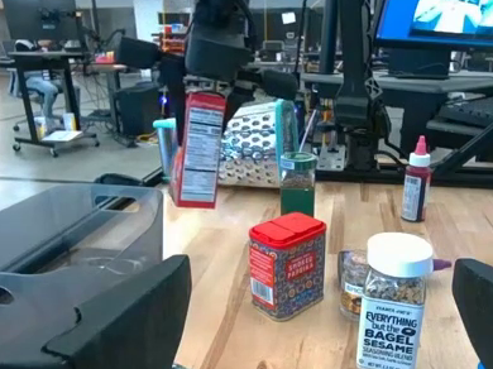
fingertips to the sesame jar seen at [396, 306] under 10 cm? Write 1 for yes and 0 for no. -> 0
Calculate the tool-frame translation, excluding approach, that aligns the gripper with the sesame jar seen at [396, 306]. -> right by 7.0 cm and down by 12.0 cm
